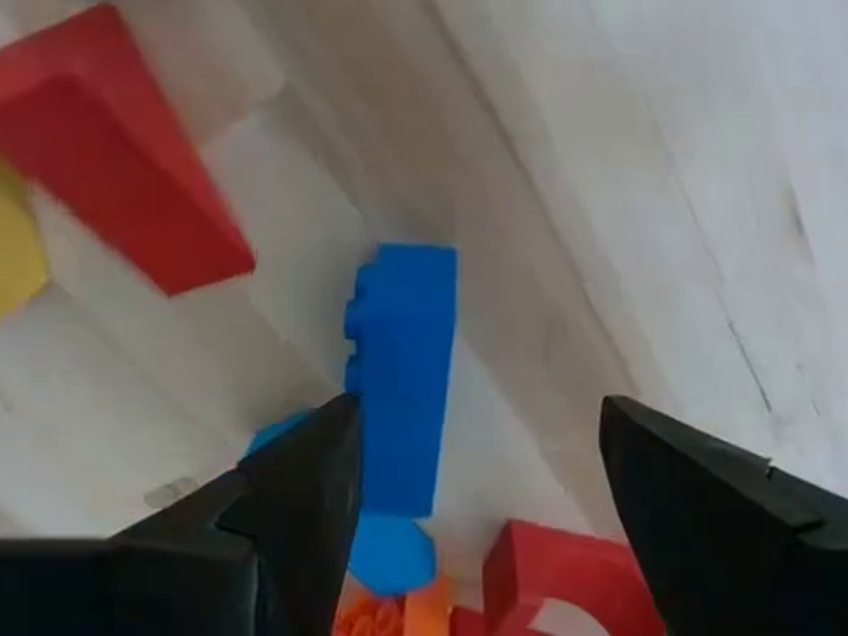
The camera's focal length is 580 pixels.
Q1. When the red block seen at 69,108 is moved to the blue block seen at 400,317, does it go right or left in the photo?
Options: left | right
A1. right

Q2. From the blue block seen at 400,317, which vertical direction in the image leads to the red block seen at 69,108? Say up or down.
Options: up | down
A2. up

Q3. Does the blue block seen at 400,317 span more than 0.01 m in width?
Options: Yes | No
A3. Yes

